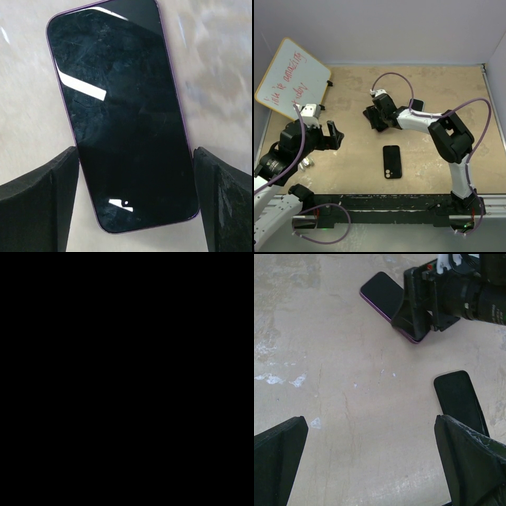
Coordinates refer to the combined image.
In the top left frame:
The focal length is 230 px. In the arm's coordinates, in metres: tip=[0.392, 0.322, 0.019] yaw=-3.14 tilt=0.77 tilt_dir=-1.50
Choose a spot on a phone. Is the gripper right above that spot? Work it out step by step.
Phone: pixel (123, 113)
Going straight down, the gripper lands at: (137, 150)
Error right in the picture ≈ -0.009 m
Error up in the picture ≈ 0.024 m
Picture right, in the arm's axes = (cos(yaw), sin(yaw)) = (cos(-3.14), sin(-3.14)) = (-1.000, -0.002)
Picture up, in the arm's axes = (-sin(yaw), cos(yaw)) = (0.002, -1.000)
Move = error right × picture right + error up × picture up = -0.009 × (-1.000, -0.002) + 0.024 × (0.002, -1.000) = (0.009, -0.024) m
Goal = tip + move = (0.392, 0.322) + (0.009, -0.024) = (0.401, 0.298) m
Distance to move = √(0.009² + (-0.024)²) = 0.026 m
Lined up (within 0.02 m)? 0.026 ≥ 0.02, so no
